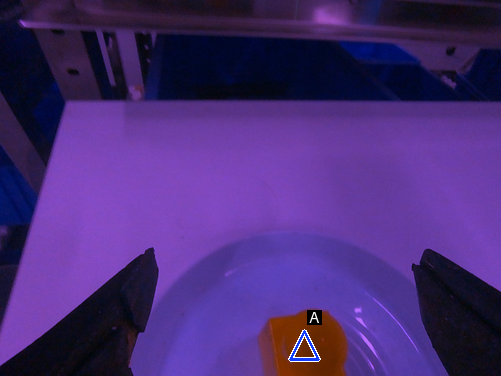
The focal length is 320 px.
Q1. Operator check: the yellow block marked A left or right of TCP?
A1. right

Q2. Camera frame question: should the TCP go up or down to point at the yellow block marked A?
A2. down

